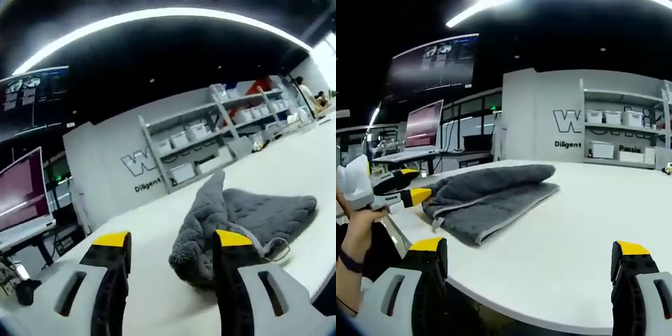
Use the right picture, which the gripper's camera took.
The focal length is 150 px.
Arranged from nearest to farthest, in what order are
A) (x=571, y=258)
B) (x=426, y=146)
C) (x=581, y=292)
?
(x=581, y=292)
(x=571, y=258)
(x=426, y=146)

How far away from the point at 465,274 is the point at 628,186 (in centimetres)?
60.3

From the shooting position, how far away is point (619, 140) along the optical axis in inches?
83.11

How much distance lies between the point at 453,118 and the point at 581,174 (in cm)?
484.4

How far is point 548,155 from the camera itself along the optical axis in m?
2.91

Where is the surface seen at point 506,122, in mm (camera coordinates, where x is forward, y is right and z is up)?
(3042, 34, 974)

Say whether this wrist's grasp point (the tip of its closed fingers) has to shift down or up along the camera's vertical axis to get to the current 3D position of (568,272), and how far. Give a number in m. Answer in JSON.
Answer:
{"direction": "down", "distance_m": 0.057}

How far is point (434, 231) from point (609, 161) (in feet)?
7.96

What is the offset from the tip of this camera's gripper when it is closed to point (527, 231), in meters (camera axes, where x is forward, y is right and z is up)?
(0.105, 0.006, -0.043)

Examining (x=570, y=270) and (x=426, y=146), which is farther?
(x=426, y=146)

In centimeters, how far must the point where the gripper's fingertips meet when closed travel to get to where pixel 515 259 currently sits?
7.0

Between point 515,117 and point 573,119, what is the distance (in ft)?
3.86

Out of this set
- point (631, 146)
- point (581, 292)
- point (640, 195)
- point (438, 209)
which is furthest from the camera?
point (631, 146)

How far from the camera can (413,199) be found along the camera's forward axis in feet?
0.81

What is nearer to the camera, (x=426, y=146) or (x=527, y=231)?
(x=527, y=231)

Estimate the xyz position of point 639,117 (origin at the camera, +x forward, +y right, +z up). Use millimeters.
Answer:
(1437, 2001, 822)

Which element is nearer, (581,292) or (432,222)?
(581,292)

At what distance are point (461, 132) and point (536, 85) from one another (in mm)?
2788

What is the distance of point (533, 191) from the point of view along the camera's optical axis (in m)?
0.39

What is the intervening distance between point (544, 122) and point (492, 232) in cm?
295.2

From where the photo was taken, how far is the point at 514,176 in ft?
1.25

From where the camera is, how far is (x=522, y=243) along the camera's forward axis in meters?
0.19

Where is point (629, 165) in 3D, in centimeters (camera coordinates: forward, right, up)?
(171.1, 196.0, 8.0)

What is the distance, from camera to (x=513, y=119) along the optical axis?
2.96 metres

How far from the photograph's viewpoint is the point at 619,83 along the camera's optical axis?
75.13 inches

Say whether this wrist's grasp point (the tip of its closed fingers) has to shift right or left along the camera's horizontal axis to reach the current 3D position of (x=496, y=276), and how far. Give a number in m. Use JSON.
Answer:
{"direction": "left", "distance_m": 0.044}

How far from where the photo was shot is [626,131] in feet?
6.60
